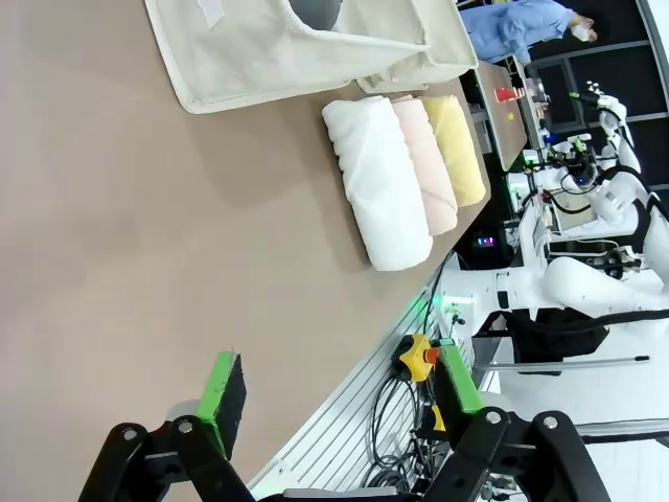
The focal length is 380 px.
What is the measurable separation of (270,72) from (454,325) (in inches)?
33.87

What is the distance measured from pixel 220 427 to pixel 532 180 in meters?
2.090

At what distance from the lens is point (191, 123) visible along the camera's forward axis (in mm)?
299

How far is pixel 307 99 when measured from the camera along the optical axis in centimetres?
42.5

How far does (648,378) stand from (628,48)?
3417 mm

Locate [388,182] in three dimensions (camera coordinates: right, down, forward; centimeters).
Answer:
(6.1, -8.4, 42.2)

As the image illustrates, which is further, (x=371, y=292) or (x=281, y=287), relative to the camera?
(x=371, y=292)

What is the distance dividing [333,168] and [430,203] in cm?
17.6

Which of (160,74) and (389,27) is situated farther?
(389,27)

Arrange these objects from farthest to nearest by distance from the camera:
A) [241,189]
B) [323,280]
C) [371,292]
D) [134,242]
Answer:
1. [371,292]
2. [323,280]
3. [241,189]
4. [134,242]

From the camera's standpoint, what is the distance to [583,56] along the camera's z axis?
3.224 m

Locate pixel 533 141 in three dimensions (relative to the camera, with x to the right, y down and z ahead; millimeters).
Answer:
(1997, -1152, 3319)

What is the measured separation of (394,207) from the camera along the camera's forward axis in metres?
0.429

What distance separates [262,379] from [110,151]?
0.235 meters

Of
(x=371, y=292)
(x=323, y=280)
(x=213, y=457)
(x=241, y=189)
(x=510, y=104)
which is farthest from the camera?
(x=510, y=104)

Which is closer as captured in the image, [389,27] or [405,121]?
[389,27]

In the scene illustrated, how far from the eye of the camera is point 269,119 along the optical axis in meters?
0.373

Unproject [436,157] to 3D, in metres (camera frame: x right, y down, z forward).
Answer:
(0.154, -0.149, 0.543)

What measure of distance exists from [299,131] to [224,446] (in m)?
0.364

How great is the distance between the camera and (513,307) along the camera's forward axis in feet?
2.950

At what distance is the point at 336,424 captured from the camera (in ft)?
2.055

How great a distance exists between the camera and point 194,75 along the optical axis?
0.275 meters

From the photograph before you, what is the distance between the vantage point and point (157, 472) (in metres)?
0.086
